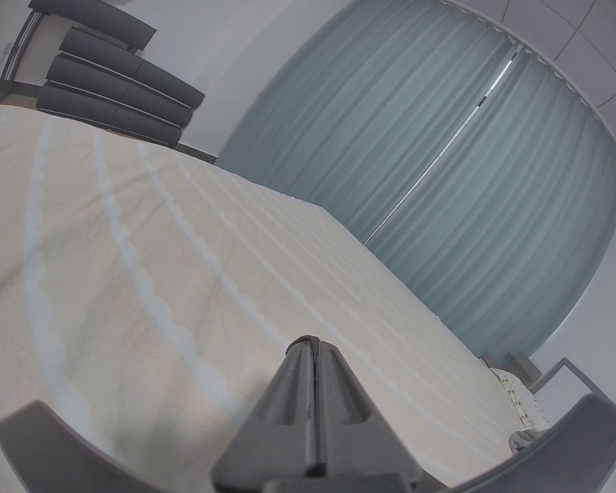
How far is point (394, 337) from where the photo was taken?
0.34m

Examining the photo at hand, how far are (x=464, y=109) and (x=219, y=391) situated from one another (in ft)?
5.98

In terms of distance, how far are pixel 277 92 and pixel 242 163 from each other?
2.412ft

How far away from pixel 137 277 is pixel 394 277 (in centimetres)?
102.7

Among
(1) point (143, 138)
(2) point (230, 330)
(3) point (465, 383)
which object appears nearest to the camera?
(2) point (230, 330)

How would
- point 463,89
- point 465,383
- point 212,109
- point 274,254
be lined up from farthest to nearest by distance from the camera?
point 212,109
point 463,89
point 465,383
point 274,254

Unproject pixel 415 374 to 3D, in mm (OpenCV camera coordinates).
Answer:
(175, 212, 270)

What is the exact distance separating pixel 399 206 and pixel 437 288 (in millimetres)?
617

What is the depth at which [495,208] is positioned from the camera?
3.291ft

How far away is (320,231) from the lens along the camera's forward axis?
62.8 cm

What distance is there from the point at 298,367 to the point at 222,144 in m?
2.18

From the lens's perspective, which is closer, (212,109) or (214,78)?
(214,78)

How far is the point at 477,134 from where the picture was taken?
39.22 inches

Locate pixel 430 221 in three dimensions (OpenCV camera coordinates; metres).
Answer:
(0.811, -0.168, 1.181)

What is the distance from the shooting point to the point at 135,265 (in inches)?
4.92

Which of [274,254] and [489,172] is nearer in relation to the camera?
[274,254]

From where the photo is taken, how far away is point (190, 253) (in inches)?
7.08

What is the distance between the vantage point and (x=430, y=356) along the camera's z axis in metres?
0.38

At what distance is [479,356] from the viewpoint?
1.08 metres

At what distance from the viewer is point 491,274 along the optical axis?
104.4 cm

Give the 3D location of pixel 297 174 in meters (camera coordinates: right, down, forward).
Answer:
(-0.088, -0.561, 1.503)

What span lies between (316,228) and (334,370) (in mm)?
584

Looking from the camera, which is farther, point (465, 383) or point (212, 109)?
point (212, 109)
